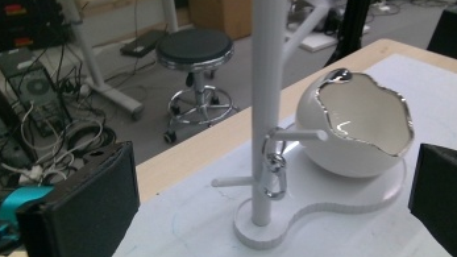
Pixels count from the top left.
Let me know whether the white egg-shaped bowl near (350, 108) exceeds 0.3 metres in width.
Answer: No.
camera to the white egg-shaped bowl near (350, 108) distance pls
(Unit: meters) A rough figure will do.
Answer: 0.37
